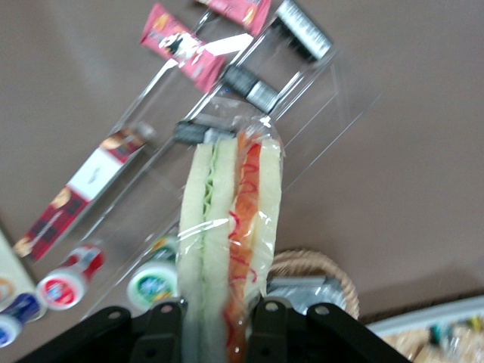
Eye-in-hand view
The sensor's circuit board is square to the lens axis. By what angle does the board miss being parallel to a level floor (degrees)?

17°

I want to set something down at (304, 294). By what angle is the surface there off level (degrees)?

12°

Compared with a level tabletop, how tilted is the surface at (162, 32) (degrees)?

4°

